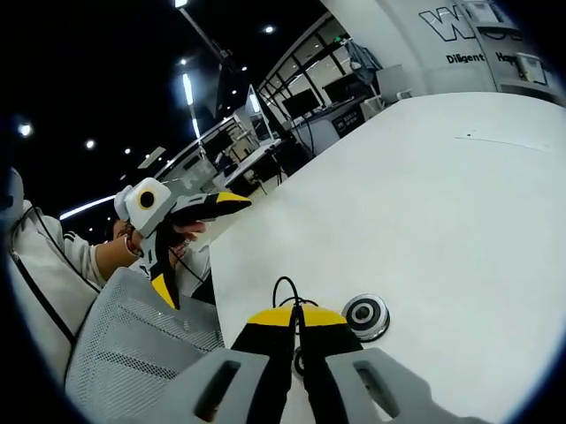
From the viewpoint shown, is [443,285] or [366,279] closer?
[443,285]

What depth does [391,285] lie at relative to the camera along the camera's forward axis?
159mm

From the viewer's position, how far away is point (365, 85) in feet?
5.966

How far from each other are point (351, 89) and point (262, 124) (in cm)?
207.5

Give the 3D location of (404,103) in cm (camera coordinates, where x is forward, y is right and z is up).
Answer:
(67.5, 55.6, 56.0)

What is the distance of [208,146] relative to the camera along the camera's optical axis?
10.333 feet

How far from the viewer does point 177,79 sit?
209.1 cm

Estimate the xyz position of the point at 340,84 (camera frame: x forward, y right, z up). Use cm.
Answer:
(254.1, 82.4, 227.4)

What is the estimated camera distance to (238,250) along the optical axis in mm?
406

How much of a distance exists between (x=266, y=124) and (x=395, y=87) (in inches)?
74.89

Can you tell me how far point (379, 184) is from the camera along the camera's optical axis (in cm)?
30.6

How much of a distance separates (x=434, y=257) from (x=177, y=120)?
4917mm

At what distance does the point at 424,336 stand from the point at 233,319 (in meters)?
0.244

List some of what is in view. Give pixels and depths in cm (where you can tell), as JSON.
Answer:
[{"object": "ring", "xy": [286, 291]}, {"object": "wheel", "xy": [367, 316], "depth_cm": 13.2}]

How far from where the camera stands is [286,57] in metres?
3.127

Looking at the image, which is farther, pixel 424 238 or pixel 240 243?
pixel 240 243

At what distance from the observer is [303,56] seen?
2.901 metres

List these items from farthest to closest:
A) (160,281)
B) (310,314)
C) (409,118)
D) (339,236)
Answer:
(409,118) → (339,236) → (160,281) → (310,314)
